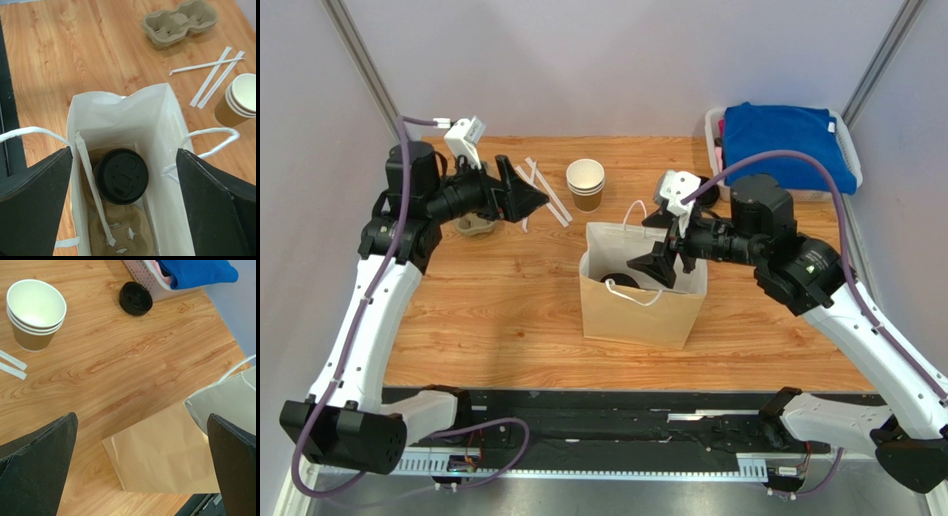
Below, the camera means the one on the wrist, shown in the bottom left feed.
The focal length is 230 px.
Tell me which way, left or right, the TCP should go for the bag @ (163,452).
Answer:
right
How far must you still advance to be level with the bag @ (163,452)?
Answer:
about 5.3 cm
